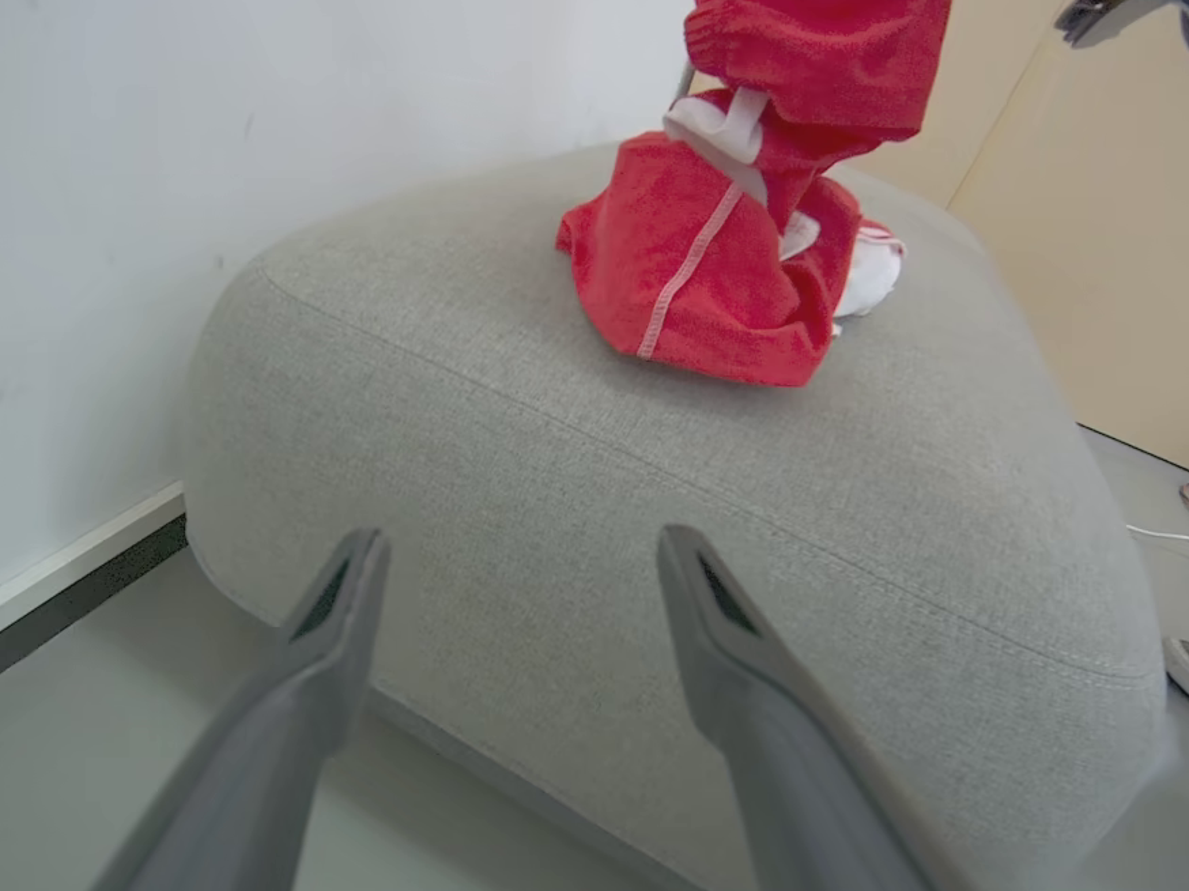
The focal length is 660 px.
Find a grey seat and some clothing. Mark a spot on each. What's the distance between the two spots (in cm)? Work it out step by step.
Grey seat: pixel (418, 404), depth ≈ 33.2 cm
Clothing: pixel (708, 244), depth ≈ 30.2 cm
Offset across the image ≈ 15.3 cm
Depth offset = 33.2 - 30.2 = 3.0 cm
Total distance = √(offset across the image² + depth offset²) = √(15.3² + 3.0²) = 15.6 cm
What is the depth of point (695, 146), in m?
0.291
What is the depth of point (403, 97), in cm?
61.1
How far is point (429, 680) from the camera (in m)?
0.391
